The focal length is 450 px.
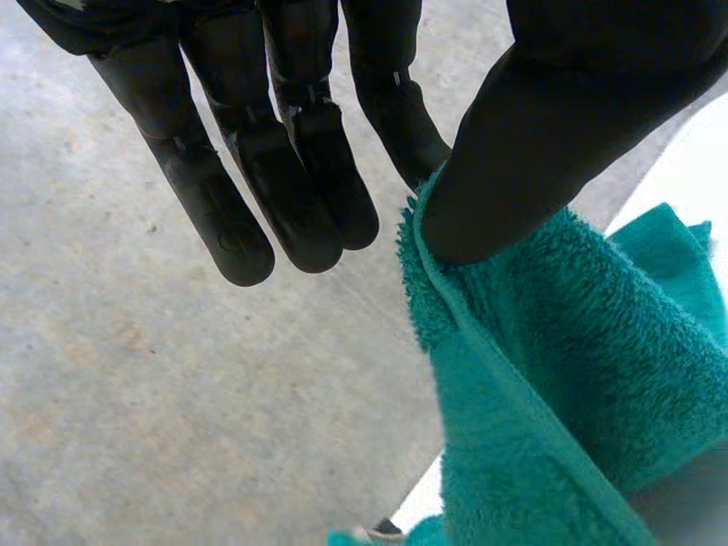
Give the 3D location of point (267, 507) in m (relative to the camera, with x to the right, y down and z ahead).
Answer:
(-0.122, 0.290, 0.557)

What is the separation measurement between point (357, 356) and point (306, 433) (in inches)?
4.74

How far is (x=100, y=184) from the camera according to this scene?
1.918 ft

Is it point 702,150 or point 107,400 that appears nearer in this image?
point 107,400

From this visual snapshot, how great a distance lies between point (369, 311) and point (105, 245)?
0.356 meters

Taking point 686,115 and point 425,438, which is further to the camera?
point 686,115

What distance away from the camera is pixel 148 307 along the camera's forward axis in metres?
0.570

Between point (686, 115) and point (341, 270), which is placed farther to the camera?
point (686, 115)

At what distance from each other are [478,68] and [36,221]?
681mm

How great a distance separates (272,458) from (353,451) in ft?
0.343

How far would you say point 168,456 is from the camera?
21.48 inches

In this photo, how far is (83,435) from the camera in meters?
0.532

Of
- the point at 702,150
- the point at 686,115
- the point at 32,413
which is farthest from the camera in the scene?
the point at 686,115

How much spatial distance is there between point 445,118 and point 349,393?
17.39 inches

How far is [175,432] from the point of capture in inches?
21.72

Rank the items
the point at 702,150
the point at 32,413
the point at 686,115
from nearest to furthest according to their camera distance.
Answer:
the point at 32,413, the point at 702,150, the point at 686,115

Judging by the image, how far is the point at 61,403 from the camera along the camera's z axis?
534mm

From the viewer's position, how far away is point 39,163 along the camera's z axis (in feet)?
1.885

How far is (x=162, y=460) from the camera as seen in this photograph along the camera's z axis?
0.544 m

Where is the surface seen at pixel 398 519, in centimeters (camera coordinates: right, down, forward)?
(4.3, 30.9, 56.5)

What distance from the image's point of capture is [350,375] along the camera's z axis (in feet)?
1.983

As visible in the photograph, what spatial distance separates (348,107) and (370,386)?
41.1 cm

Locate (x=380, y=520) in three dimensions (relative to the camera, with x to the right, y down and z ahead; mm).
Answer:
(20, 318, 578)
